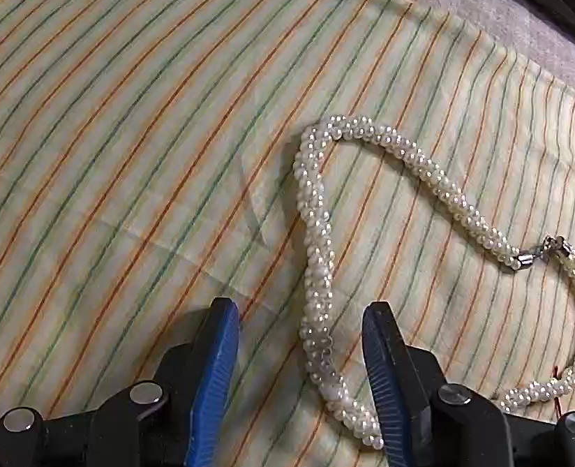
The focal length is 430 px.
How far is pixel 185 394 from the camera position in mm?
81

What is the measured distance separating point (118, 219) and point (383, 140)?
0.095 metres

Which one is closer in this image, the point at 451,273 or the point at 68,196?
the point at 68,196

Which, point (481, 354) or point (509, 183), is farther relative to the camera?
point (509, 183)

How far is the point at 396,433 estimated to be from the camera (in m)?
0.078

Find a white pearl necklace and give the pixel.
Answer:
[317, 266]

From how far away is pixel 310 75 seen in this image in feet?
0.504

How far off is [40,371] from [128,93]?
0.095 m

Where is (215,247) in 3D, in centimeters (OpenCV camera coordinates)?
(-2.2, 0.4, 13.1)

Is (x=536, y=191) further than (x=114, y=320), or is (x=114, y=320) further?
(x=536, y=191)

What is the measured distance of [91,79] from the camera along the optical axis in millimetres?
132

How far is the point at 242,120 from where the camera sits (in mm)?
143

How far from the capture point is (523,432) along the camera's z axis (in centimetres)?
7.2

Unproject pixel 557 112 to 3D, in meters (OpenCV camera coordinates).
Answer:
(0.142, -0.061, 0.187)

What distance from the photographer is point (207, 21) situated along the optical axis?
5.86 inches

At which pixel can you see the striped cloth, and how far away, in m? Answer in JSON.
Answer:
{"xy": [31, 154], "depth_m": 0.122}

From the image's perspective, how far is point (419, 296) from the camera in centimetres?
14.4

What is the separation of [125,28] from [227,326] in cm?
11.4

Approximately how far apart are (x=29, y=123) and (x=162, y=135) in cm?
4.8
